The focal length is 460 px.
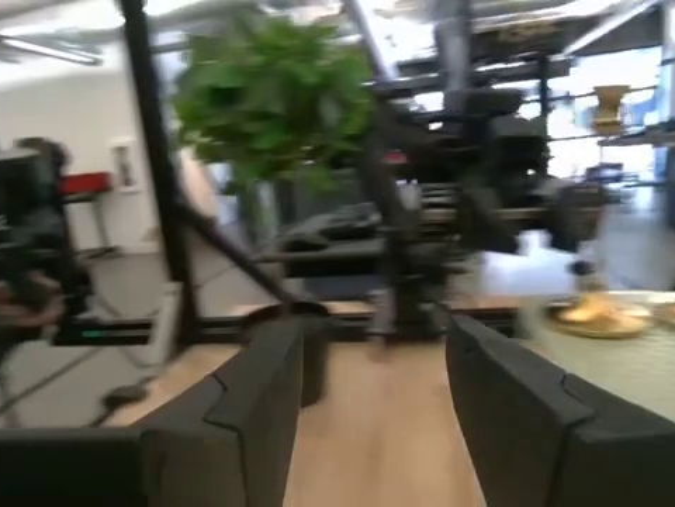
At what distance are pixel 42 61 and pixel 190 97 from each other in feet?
17.76

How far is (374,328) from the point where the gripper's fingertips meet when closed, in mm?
592

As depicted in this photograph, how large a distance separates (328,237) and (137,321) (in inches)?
19.19

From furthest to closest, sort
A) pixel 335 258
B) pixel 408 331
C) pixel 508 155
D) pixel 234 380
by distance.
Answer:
pixel 335 258, pixel 408 331, pixel 508 155, pixel 234 380

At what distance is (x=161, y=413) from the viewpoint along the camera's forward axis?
0.06 meters

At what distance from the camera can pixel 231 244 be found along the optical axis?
72.0cm

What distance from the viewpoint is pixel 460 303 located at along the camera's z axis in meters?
0.74

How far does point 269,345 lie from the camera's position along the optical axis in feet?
0.28

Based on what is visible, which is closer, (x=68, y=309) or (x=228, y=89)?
(x=228, y=89)

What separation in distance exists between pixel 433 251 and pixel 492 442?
1.964 feet

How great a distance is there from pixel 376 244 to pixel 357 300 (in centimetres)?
21.8

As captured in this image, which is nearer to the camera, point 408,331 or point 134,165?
point 408,331

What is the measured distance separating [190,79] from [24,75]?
17.876ft

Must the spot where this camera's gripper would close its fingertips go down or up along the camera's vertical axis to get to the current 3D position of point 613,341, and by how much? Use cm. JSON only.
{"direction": "down", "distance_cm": 4.0}

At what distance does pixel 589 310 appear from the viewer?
0.32 m

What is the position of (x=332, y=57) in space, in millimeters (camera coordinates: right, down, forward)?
(-5, -186, 431)

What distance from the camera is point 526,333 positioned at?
1.107ft

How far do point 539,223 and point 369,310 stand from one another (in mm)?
409

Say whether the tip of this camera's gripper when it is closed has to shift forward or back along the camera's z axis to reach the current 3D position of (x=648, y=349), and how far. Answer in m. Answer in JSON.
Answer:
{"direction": "forward", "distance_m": 0.176}

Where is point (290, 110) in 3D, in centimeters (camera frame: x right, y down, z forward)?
(-4.3, -13.0, 41.3)

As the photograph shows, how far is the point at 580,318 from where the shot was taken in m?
0.32

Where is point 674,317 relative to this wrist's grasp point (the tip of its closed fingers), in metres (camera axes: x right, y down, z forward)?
(0.224, 0.026, 0.204)

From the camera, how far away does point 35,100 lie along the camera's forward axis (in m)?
4.67

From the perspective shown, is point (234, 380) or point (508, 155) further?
point (508, 155)

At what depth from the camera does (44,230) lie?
68.2cm

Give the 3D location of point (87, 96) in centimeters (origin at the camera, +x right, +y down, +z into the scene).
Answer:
(-264.6, -166.2, 476.7)

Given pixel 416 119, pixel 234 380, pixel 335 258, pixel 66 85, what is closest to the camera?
pixel 234 380
